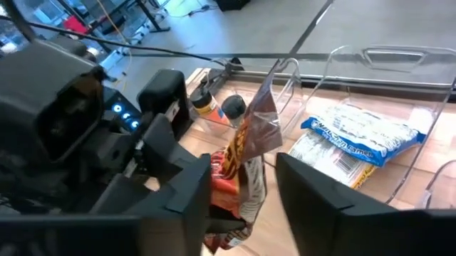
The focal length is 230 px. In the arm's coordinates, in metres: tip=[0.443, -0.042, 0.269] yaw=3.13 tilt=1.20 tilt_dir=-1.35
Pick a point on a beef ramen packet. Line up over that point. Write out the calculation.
Beef ramen packet: pixel (236, 161)
Going straight down, the gripper lands at: (258, 176)
Gap right in the picture ≈ -0.008 m
Gap up in the picture ≈ 0.008 m
Picture right, in the arm's axes = (cos(yaw), sin(yaw)) = (cos(3.13), sin(3.13)) = (-1.000, 0.012)
Picture up, in the arm's axes = (-sin(yaw), cos(yaw)) = (-0.012, -1.000)
Move = gap right · picture right + gap up · picture up = -0.008 · (-1.000, 0.012) + 0.008 · (-0.012, -1.000) = (0.008, -0.008) m
Target = tip + move = (0.443, -0.042) + (0.008, -0.008) = (0.451, -0.050) m
Length of the move = √(0.008² + (-0.008)²) = 0.011 m
Lined up already (within 0.02 m)? 0.011 < 0.02, so yes
